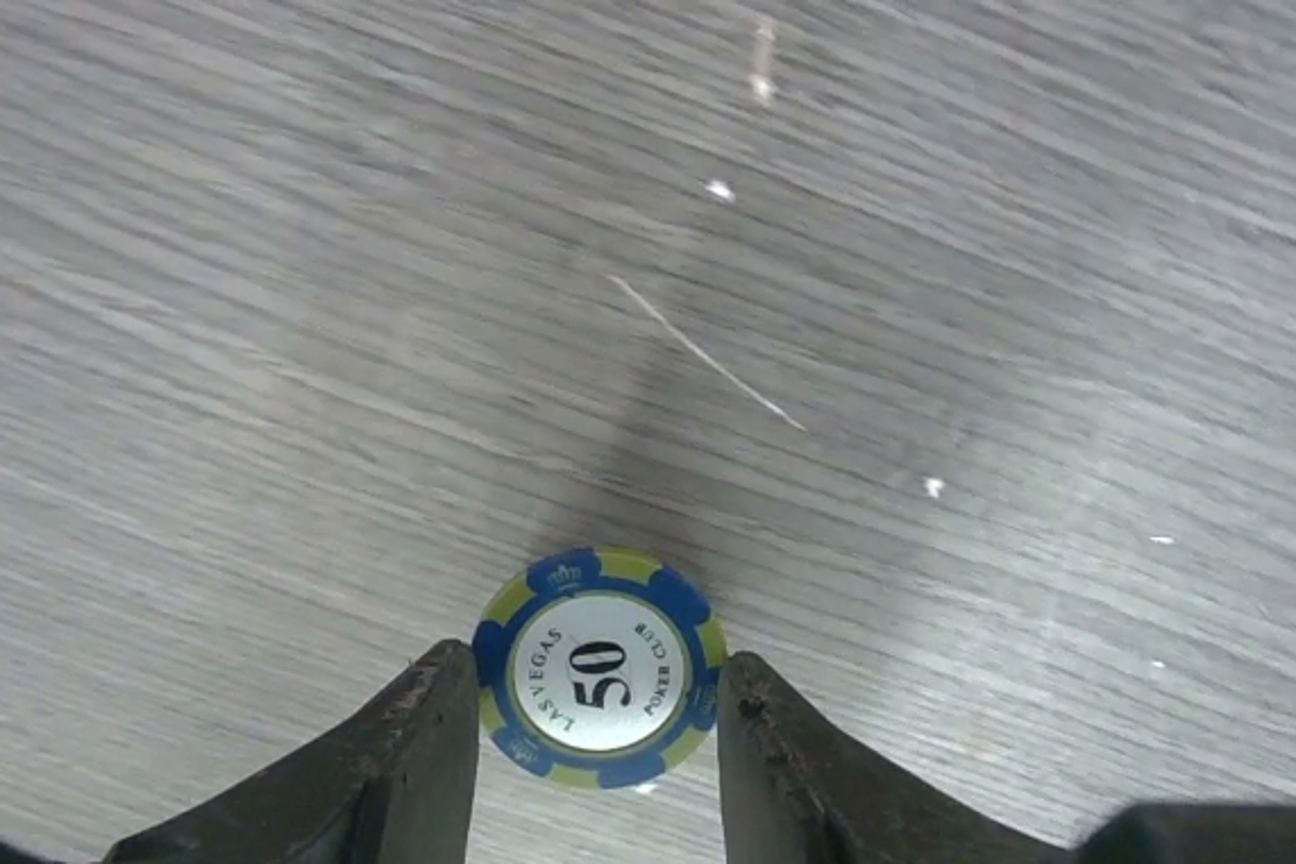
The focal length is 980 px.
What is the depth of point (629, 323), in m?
0.15
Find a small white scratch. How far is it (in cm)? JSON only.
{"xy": [632, 293], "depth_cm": 14.7}
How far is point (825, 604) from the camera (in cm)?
16.2
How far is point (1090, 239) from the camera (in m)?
0.14
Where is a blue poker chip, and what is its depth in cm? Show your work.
Location: (598, 636)
Edge pixels: (599, 549), (599, 788)
Size in pixels = 788 − 549 = 239 px
True size ≈ 3.8 cm
Depth = focal length × true size ÷ size in pixels = 980 × 3.8 ÷ 239 = 15.6 cm
